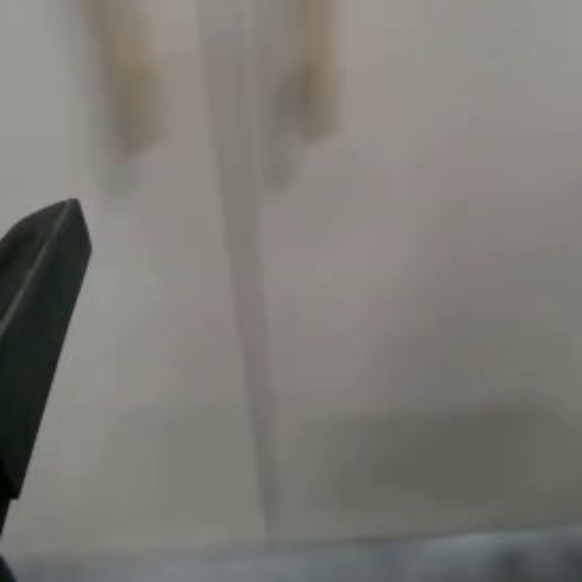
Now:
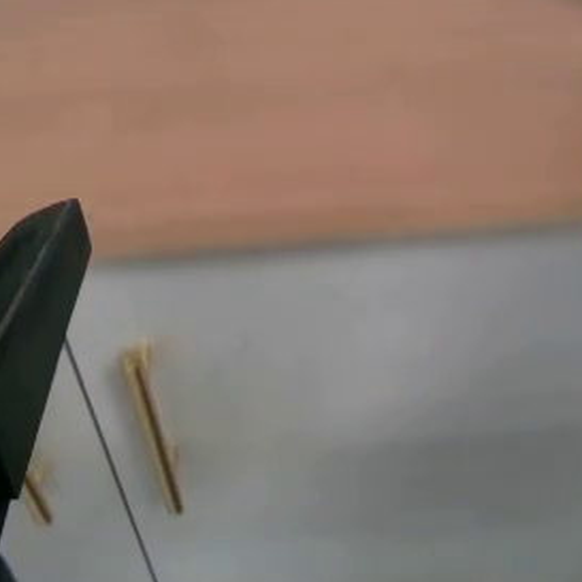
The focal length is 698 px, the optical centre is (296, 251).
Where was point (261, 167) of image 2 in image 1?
out of view
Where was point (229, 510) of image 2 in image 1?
[375, 170]
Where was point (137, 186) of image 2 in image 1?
out of view
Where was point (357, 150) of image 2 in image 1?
out of view
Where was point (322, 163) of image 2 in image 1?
out of view
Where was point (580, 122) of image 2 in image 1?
out of view
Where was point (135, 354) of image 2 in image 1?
out of view
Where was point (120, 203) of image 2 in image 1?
out of view
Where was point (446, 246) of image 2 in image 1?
out of view
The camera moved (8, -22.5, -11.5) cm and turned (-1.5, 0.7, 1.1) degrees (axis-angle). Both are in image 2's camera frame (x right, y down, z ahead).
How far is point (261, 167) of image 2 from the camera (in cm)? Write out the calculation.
Match in image 1: out of view, so can't triangulate
Depth by eye ≈ 30.9 cm
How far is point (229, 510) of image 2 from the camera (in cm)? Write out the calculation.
Match in image 1: (375, 170)
Lens distortion: small
With the camera's turn undone = (375, 170) rotated by (1.5, -0.7, -1.1) degrees = (365, 150)
Shift in y = 150 − 510 = -360 px
Pixels from centre = 150 − 251 = -101 px
Depth = (focal length × move down − pixels from centre × move ahead) ÷ shift = (698 × (-22.5) − (-101) × (-11.5)) ÷ (-360) = (-15705 − 1161.5) ÷ (-360) = -16866.5 ÷ (-360) = 46.9 cm
